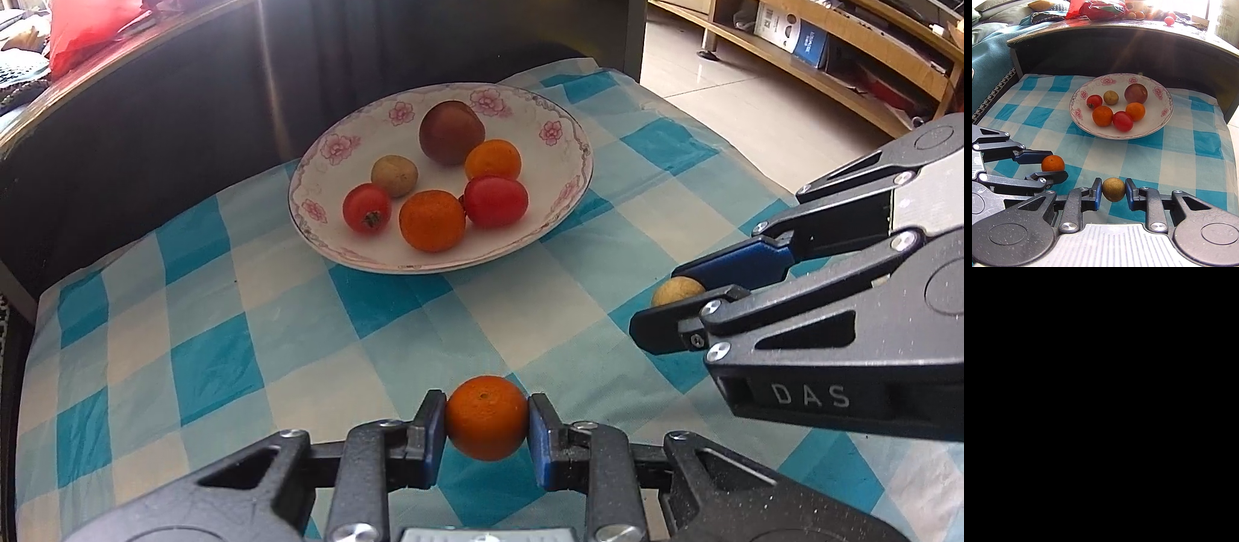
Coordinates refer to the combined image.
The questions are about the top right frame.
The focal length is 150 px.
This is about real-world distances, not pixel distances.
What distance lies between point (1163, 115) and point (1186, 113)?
6.6cm

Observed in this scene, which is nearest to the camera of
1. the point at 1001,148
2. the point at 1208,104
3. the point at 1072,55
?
the point at 1001,148

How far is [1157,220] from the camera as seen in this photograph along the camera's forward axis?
57 mm

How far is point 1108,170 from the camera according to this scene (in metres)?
0.21

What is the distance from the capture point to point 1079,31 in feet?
0.88

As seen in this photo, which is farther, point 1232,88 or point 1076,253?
point 1232,88

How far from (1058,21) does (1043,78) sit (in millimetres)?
447

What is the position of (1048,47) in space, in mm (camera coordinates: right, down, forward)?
(-146, -220, 322)

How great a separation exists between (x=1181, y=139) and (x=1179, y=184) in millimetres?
80

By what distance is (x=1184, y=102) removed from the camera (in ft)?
0.91

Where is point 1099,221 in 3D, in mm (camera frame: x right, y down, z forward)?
(-8, 107, 164)

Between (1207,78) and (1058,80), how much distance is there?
1.167 feet

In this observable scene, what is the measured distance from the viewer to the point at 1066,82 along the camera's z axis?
359 mm

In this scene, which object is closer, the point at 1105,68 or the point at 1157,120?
the point at 1157,120

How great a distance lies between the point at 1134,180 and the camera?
0.20m

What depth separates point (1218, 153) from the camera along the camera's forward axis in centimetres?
20.2

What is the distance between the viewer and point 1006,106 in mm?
338
